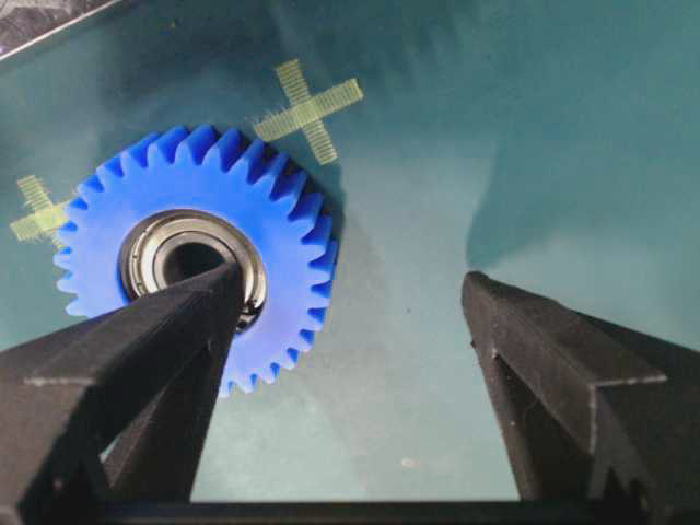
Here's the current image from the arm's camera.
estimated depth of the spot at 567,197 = 6.5 in
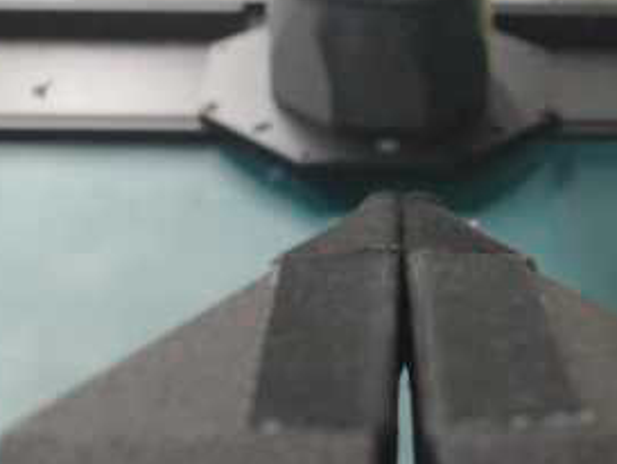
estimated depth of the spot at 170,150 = 29.2 in
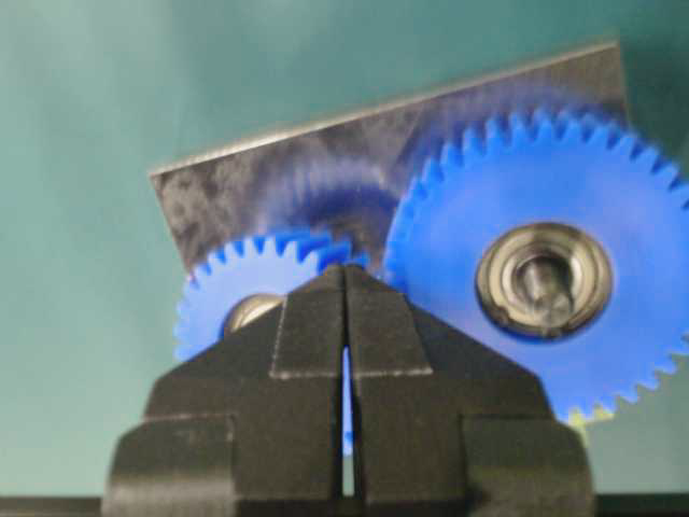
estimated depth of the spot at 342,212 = 8.7 in
